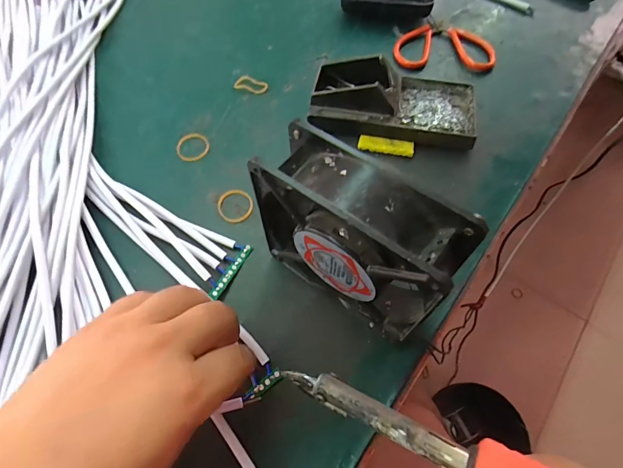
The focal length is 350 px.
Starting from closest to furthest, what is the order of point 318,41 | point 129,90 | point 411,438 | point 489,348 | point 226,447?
point 411,438 → point 226,447 → point 129,90 → point 318,41 → point 489,348

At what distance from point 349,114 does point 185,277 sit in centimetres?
21.1

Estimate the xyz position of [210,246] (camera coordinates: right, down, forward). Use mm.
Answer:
(-81, 10, 284)

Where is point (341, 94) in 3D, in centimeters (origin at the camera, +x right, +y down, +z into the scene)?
(2.8, -13.2, 33.1)

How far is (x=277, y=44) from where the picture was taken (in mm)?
424

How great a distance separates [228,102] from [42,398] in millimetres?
311

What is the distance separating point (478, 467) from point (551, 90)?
36.6 cm

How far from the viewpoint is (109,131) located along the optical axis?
13.79 inches

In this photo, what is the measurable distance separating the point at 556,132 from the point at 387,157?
0.561 ft

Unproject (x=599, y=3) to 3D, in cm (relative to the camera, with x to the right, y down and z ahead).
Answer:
(38.2, -30.7, 47.0)

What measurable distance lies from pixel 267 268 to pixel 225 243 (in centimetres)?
4.0

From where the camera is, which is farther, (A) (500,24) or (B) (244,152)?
(A) (500,24)

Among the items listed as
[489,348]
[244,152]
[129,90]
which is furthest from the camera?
[489,348]

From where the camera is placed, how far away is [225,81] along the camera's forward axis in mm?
393

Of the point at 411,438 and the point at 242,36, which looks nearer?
the point at 411,438

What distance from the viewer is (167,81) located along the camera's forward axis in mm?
392

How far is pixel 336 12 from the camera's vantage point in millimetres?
455

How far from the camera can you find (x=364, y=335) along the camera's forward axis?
25.5 cm

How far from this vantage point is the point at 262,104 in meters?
0.37

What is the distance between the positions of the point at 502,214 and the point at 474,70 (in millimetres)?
195

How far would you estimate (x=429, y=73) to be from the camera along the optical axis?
15.79 inches

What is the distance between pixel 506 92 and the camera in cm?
36.5
